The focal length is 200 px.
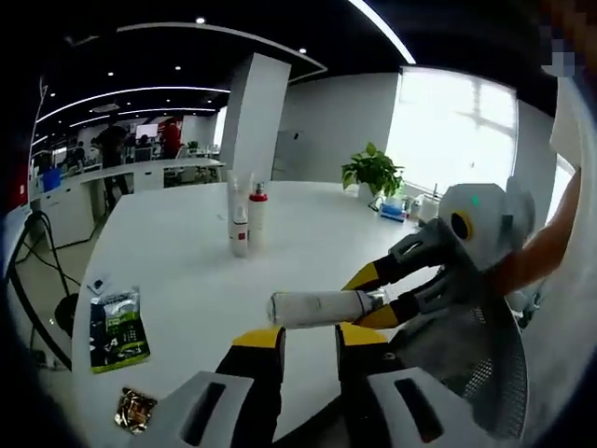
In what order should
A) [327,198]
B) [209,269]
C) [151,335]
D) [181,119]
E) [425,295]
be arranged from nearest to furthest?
1. [425,295]
2. [151,335]
3. [209,269]
4. [327,198]
5. [181,119]

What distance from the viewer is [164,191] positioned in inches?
31.48

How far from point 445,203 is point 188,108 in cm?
698.5

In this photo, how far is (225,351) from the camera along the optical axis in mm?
210

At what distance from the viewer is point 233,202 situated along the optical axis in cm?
39.7

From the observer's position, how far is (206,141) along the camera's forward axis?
16.894ft

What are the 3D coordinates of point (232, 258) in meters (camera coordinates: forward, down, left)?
(0.415, 0.049, 0.167)

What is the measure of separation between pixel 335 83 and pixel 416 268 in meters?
3.554

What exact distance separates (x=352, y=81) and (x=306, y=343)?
3.445m

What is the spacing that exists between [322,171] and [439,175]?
1.854 metres

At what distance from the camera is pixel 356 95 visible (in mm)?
2408

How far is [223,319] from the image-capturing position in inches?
10.17

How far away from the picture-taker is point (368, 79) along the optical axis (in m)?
2.195

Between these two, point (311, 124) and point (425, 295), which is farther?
point (311, 124)

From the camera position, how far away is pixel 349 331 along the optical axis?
92mm

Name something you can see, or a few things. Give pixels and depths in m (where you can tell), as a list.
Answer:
- small gold foil packet (135, 409)
- white desk (187, 271): 0.337 m
- red collar (258, 197): 0.426 m
- green-and-black sachet (118, 329)

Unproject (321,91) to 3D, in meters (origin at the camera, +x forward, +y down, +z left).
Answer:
(2.781, -2.545, -0.238)

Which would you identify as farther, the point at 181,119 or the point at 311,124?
the point at 181,119
